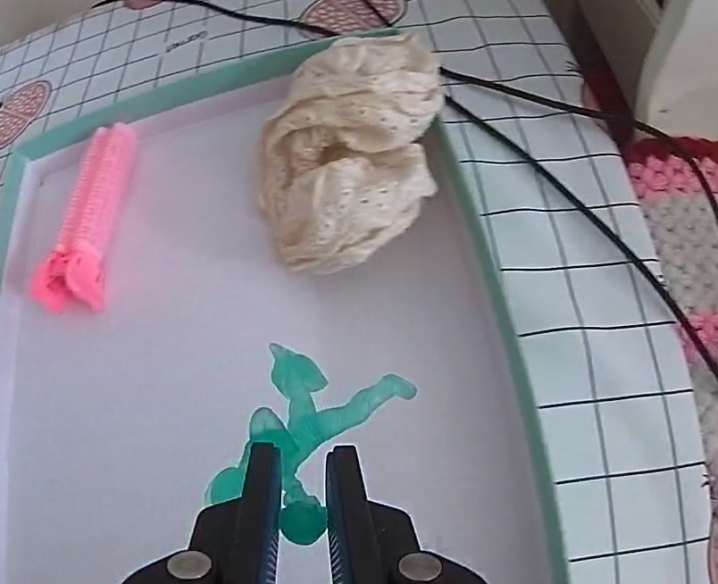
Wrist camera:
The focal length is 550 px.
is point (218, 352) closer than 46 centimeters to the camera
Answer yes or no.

yes

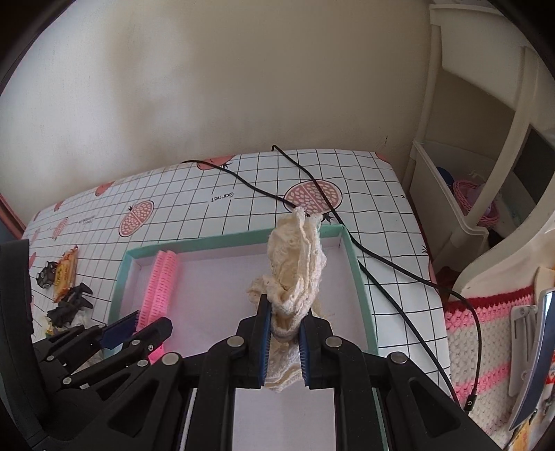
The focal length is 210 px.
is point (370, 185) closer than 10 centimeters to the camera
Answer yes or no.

no

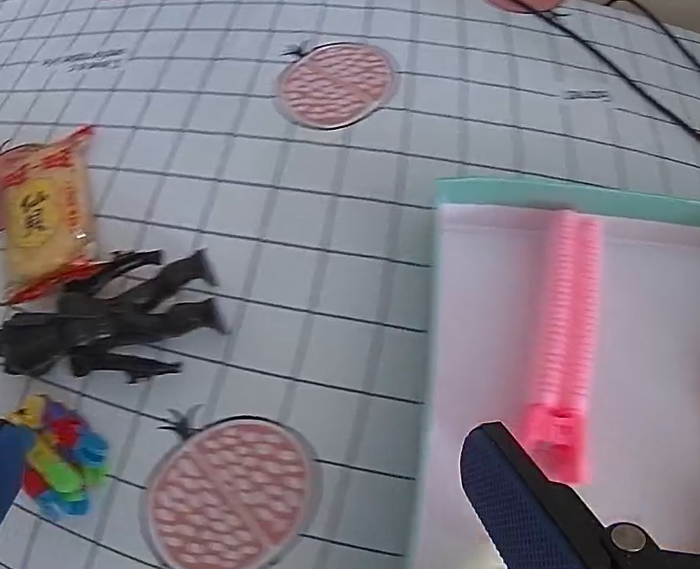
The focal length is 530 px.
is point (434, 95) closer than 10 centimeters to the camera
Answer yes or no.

no

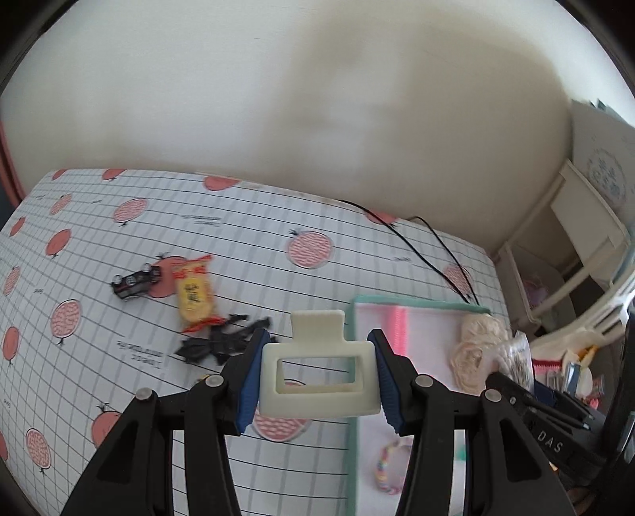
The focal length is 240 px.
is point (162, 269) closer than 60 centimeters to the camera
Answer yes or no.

yes

